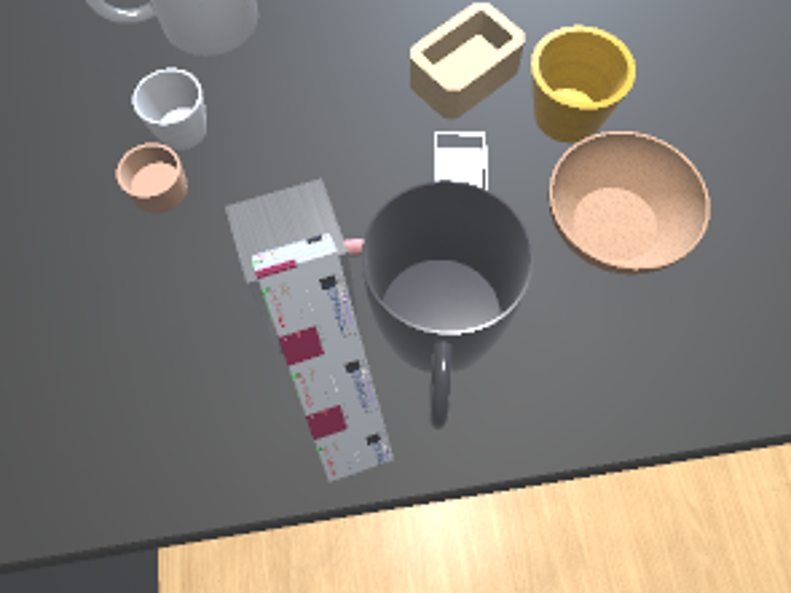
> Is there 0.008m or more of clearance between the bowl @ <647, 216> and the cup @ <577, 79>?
yes
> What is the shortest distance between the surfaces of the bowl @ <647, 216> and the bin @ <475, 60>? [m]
0.089m
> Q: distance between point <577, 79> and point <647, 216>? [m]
0.120m
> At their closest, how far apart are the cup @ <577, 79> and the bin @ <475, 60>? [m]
0.020m
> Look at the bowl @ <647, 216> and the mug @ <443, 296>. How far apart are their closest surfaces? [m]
0.041m
